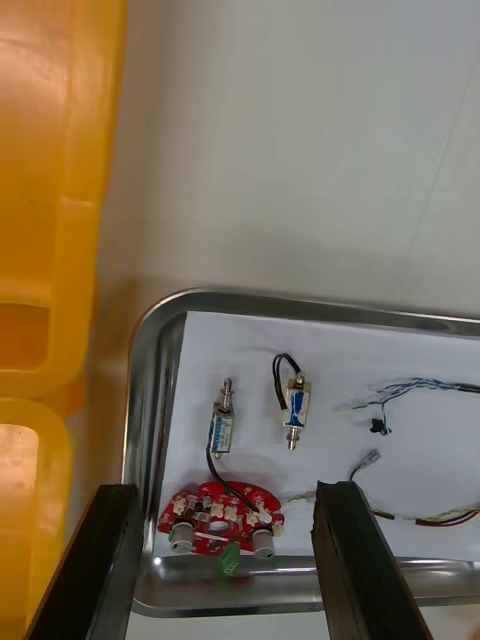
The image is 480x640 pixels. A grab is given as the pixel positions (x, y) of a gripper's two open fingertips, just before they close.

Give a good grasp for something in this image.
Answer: [[195, 411], [248, 413]]

